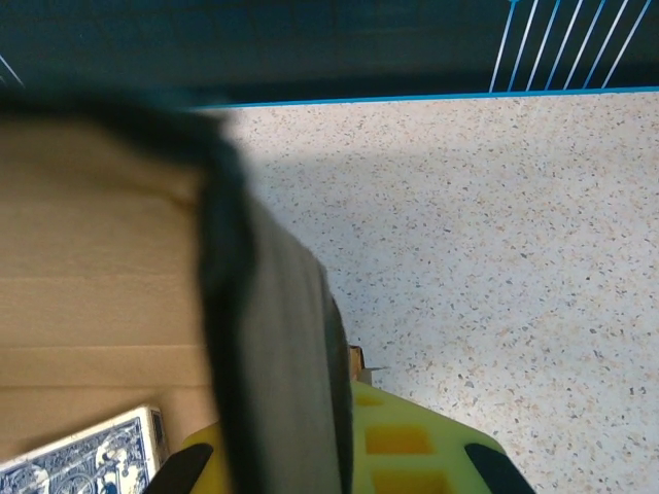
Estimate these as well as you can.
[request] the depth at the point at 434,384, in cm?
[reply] about 25.2 centimetres
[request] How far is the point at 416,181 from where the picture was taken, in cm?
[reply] about 34.3 centimetres
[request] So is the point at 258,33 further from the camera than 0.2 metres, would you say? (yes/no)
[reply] yes
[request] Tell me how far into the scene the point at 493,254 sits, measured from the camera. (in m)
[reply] about 0.298 metres
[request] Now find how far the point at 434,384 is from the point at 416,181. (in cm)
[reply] about 17.0 centimetres
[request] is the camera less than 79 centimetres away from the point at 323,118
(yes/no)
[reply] yes
